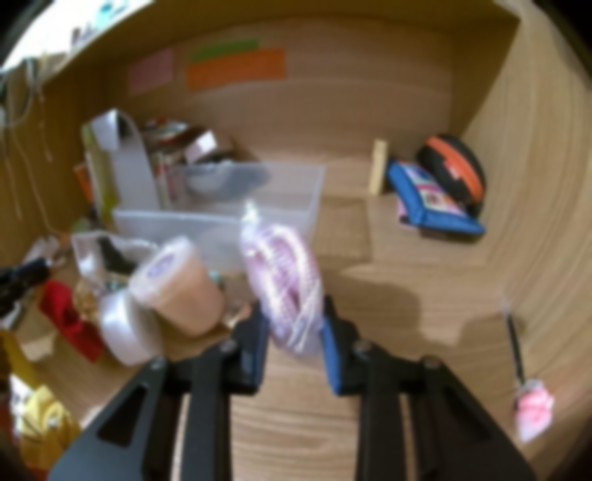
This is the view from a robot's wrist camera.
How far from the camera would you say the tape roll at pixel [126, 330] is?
12.4 cm
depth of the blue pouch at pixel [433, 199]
25.7 cm
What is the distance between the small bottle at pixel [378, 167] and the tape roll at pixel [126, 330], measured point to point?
40.8 cm
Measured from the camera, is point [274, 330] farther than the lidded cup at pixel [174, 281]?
No
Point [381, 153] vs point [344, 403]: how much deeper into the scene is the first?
21.0 cm
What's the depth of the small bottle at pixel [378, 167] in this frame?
36.0 cm
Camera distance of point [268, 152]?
42.7 cm
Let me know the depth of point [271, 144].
41.8 cm
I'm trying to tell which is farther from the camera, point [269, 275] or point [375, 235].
Point [375, 235]
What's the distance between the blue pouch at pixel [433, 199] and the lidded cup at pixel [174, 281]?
30.4 cm
